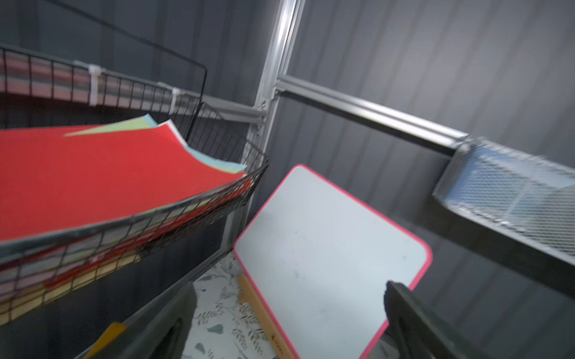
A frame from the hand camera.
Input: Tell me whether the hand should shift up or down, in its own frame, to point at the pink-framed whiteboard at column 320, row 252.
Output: down
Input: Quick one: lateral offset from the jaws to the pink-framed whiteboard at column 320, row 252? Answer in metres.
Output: 0.068 metres to the right
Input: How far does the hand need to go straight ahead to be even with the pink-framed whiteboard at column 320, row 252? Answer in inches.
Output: 9.3 inches
